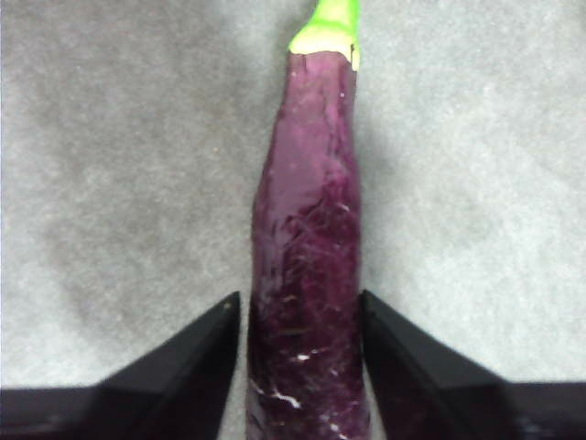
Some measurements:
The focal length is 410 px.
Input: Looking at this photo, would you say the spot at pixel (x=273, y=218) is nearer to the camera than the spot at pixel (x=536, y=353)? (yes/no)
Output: Yes
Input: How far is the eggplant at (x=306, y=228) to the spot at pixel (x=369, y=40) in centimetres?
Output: 8.4 cm
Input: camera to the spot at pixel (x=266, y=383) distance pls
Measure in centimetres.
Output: 10.9 cm
